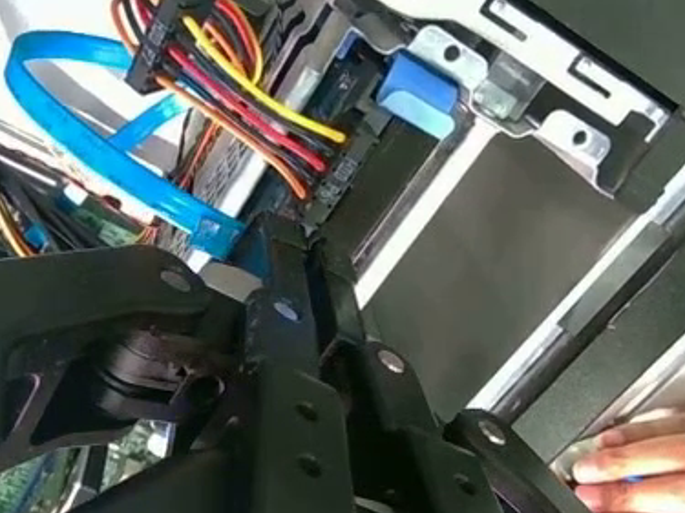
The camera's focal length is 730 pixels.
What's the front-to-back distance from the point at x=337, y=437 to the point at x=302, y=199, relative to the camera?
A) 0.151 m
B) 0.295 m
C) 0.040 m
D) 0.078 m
D) 0.078 m
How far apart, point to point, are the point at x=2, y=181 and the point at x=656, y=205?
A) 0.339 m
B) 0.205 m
B) 0.205 m
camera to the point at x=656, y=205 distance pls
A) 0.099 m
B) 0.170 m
B) 0.170 m
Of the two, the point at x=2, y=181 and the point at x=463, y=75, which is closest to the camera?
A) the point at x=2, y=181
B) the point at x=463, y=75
B) the point at x=463, y=75
